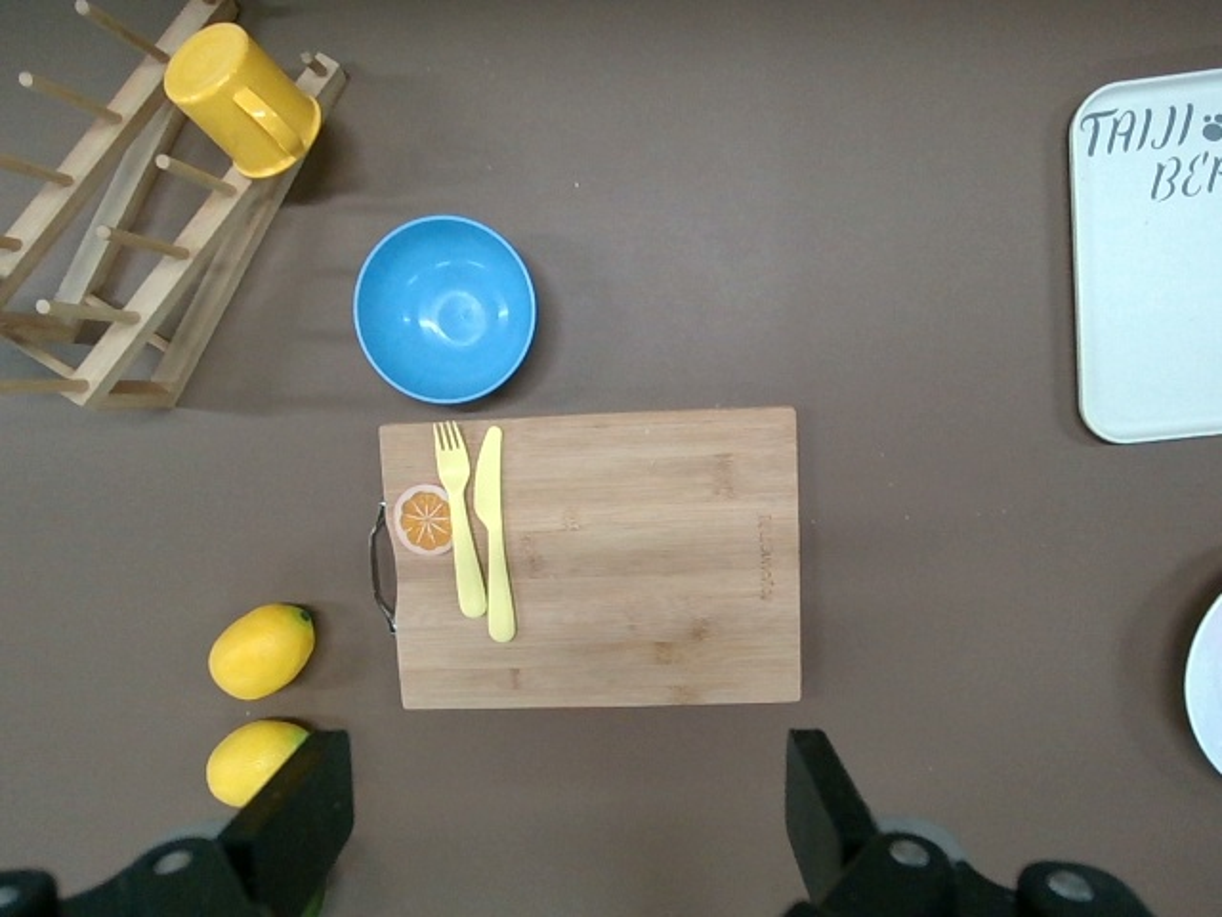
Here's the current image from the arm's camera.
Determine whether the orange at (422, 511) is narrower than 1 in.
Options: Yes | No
No
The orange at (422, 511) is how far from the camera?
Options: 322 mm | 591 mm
591 mm
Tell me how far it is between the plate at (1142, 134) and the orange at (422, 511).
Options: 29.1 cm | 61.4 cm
61.4 cm
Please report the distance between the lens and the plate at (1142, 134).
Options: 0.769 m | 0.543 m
0.543 m
